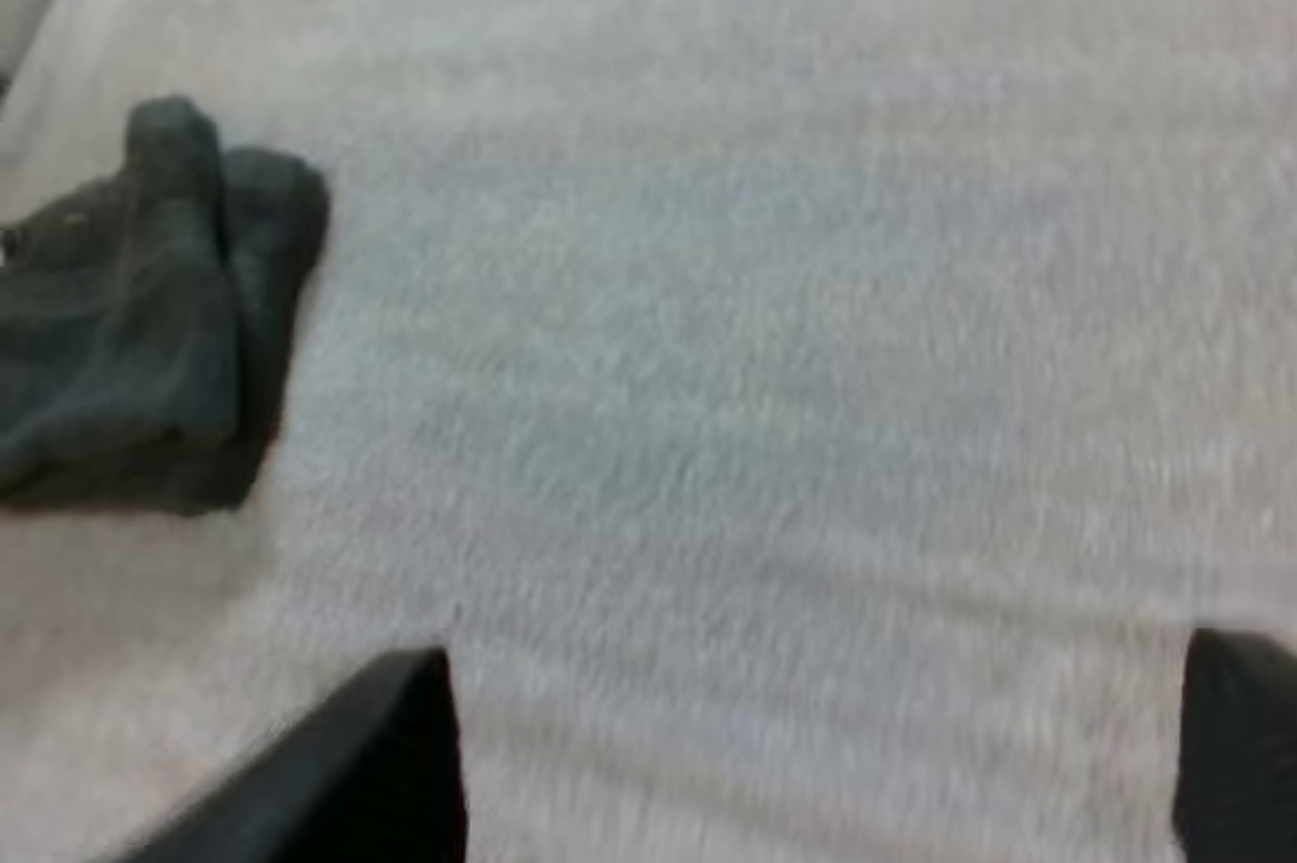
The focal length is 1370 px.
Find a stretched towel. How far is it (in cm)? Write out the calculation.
Position in the image: (152, 283)
Edges: (156, 506), (169, 97)
Span in pixels = √((169 − 156)² + (506 − 97)²) = 409 px
Actual span ≈ 16.8 cm
Depth = focal length × actual span ÷ span in pixels = 1370 × 16.8 ÷ 409 = 56.3 cm
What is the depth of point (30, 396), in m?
0.567
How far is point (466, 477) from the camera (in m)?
0.505
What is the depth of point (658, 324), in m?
0.493
